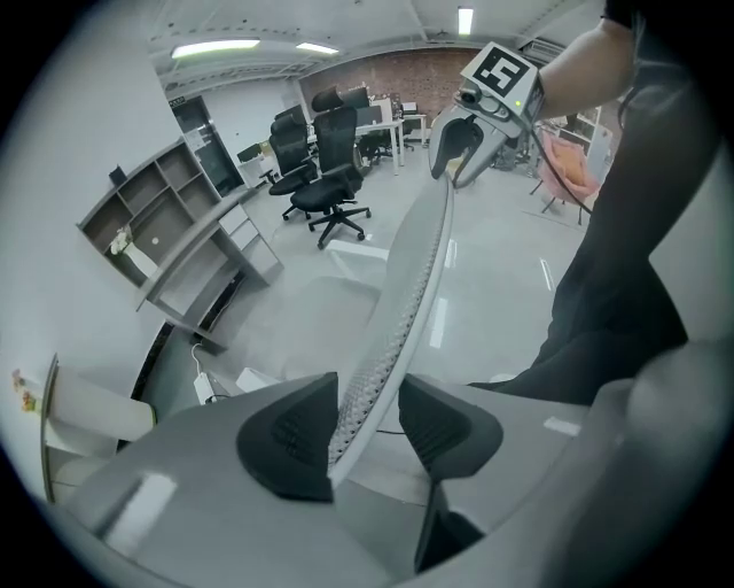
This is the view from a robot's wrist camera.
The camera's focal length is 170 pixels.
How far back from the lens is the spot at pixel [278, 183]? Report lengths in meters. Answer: 1.832 meters
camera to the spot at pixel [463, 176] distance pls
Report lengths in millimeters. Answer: 196 millimeters
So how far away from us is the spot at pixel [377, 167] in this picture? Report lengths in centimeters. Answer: 269.9 centimeters
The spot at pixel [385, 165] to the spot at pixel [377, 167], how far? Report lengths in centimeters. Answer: 14.8 centimeters
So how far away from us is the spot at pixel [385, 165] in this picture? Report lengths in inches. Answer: 106.1 inches
